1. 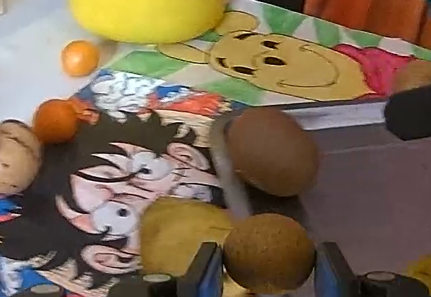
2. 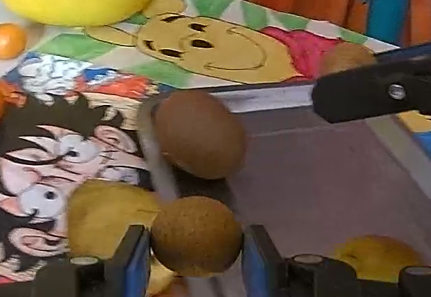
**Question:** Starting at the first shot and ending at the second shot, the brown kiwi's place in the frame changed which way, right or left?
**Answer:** left

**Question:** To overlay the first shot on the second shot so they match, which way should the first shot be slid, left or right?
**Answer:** left

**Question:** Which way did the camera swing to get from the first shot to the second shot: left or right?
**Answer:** right

